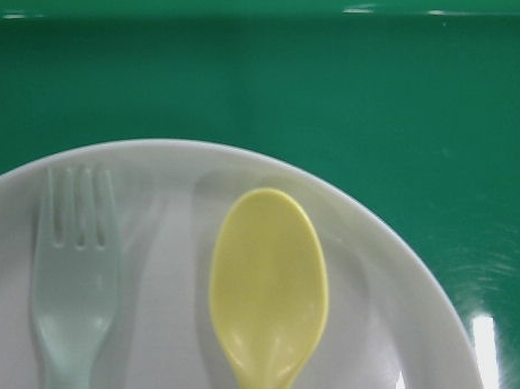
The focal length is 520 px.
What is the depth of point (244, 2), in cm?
15.5
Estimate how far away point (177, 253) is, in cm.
15.8
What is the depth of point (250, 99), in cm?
16.2
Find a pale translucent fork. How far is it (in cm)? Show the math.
Pixel: (73, 293)
Endpoints: (31, 301), (116, 306)
Span in pixels = √((116 - 31)² + (306 - 301)²) = 85 px
Actual span ≈ 2.5 cm
Distance from the camera = focal length · actual span / span in pixels = 520 · 2.5 / 85 = 15.3 cm
